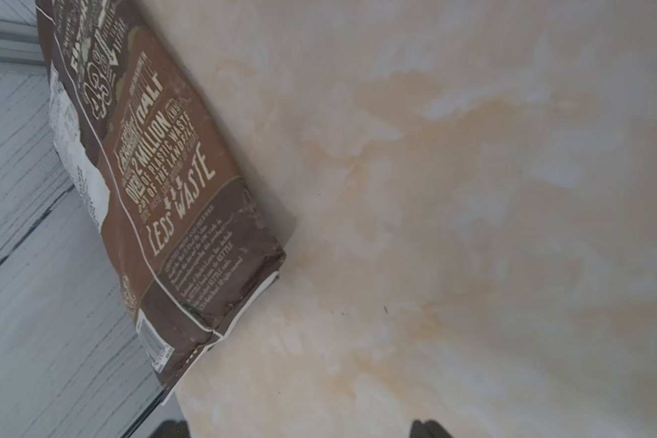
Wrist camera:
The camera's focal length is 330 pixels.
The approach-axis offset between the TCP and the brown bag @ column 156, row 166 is 12.7 cm.
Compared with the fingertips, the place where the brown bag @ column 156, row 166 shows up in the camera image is higher.
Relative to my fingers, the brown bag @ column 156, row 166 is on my left.
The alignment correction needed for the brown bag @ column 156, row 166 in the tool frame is 7.6 cm left and 3.5 cm up.
